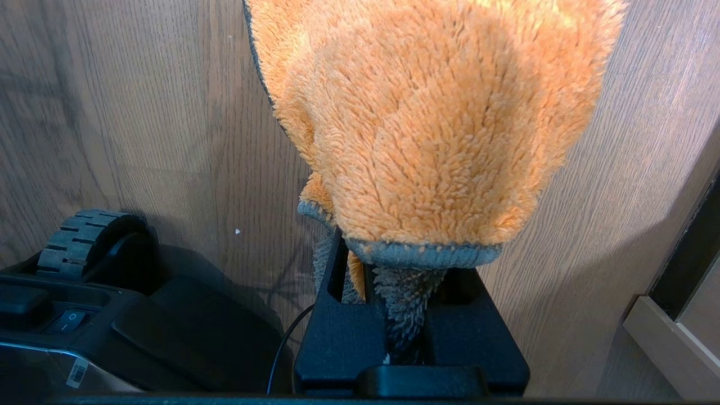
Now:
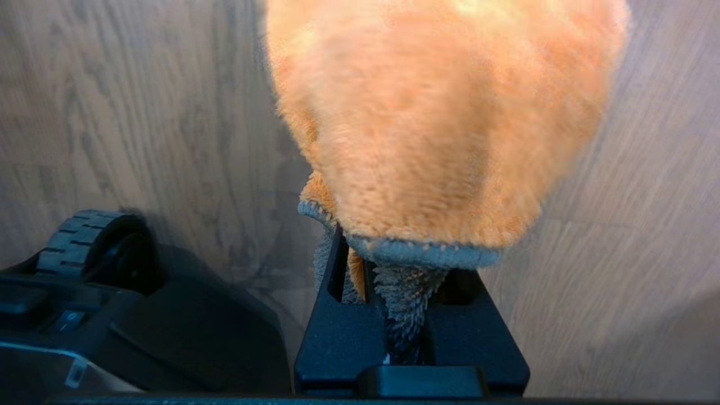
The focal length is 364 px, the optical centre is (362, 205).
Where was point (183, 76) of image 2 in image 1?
[17, 47]
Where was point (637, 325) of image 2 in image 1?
[516, 306]
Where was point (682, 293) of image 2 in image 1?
[555, 271]
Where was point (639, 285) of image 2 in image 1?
[510, 263]
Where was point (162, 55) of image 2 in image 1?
out of view
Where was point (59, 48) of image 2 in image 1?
out of view
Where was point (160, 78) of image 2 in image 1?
out of view
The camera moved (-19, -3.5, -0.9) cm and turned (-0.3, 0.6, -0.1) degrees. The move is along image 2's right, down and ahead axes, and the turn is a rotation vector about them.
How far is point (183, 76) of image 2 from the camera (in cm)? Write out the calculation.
Match in image 1: (17, 47)
Lens distortion: small
Without the rotation = (17, 47) rotated by (0.3, -0.6, 0.1) degrees = (9, 43)
Disparity in x = 9 - 183 = -174 px
Pixels from centre = 9 - 362 = -353 px
Depth = (focal length · move right - pixels from centre · move ahead) / disparity = (364 · (-19) - (-353) · (-0.9)) / (-174) = (-6916 - 317.7) / (-174) = -7233.7 / (-174) = 41.6 cm
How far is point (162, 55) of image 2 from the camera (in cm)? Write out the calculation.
Match in image 1: out of view, so can't triangulate
Estimated depth ≈ 40.5 cm
